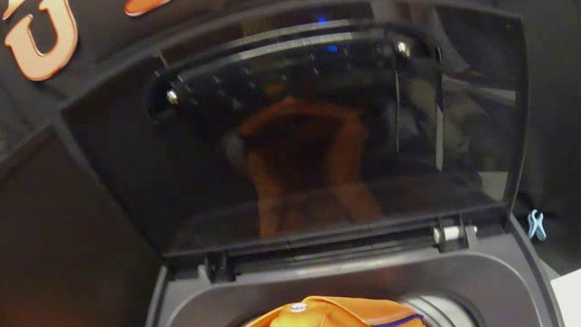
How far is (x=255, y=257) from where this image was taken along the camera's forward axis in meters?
0.281

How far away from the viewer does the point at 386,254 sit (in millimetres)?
253

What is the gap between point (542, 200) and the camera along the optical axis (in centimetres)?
81.5

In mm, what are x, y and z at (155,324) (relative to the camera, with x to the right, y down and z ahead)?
(-149, 187, 232)

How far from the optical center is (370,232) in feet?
0.878

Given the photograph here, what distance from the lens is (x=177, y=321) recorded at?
0.724 ft

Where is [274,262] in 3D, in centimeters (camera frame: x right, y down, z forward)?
(-1.7, 11.6, 27.7)

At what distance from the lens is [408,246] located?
255 mm

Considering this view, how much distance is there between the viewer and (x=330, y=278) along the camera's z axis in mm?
251

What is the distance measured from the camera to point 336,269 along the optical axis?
252 millimetres

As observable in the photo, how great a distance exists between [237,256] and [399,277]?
171 mm

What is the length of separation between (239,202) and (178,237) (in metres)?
0.095

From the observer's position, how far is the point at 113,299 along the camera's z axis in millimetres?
240

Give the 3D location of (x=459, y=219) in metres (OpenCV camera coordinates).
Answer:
(0.175, 0.058, 0.254)
